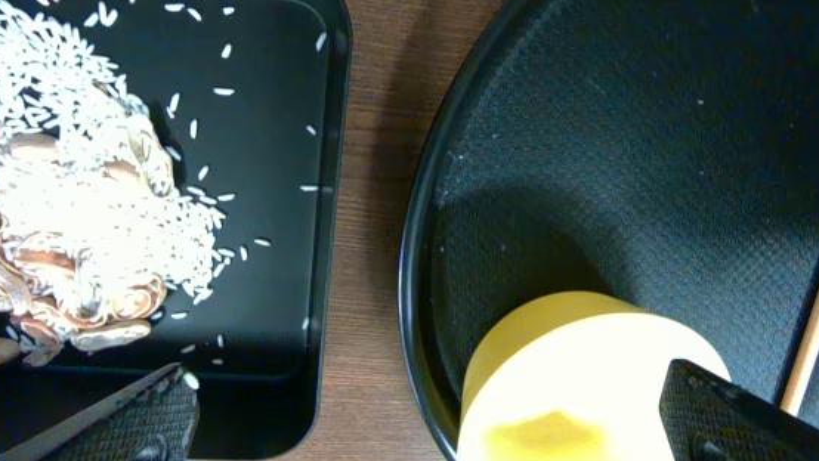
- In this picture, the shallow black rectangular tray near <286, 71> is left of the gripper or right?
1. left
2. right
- 1. left
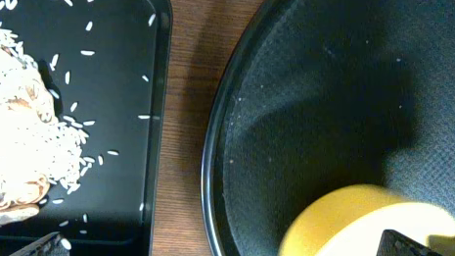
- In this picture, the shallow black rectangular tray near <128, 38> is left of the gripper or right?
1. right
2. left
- 2. left
